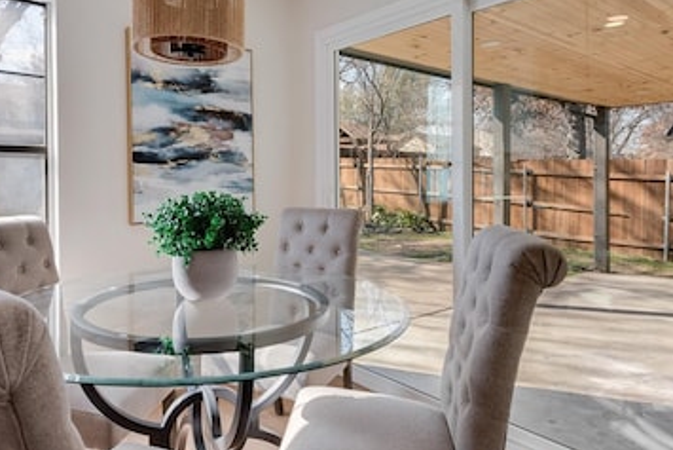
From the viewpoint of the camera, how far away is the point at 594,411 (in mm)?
2343

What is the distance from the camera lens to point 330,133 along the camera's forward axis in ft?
10.8

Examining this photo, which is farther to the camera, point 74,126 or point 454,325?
point 74,126

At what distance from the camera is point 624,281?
7.40 feet

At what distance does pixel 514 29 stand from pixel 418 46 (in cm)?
54

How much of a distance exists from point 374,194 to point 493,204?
0.75m

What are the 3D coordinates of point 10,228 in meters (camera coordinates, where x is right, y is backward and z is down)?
(-1.33, -2.02, 0.01)

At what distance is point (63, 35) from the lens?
2473 millimetres

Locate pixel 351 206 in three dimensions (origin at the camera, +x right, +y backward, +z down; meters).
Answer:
(0.07, -3.24, -0.13)

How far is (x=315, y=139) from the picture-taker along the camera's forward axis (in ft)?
11.0

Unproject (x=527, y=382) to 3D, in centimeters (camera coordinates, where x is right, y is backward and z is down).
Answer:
(83, -254, 69)

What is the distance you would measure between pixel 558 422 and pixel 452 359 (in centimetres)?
101

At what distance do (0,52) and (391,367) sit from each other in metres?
2.59

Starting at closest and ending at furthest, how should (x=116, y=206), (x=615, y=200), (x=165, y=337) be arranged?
1. (x=165, y=337)
2. (x=615, y=200)
3. (x=116, y=206)

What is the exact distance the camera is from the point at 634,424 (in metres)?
2.23

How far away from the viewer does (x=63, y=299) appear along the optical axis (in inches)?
73.9

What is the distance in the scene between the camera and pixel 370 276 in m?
3.15

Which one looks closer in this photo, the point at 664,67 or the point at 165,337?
the point at 165,337

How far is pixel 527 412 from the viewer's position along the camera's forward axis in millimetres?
2506

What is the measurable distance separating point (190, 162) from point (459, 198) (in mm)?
1503

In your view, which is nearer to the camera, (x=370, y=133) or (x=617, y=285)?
(x=617, y=285)

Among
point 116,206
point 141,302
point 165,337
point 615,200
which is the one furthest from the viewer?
point 116,206

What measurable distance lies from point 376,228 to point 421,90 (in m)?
0.83
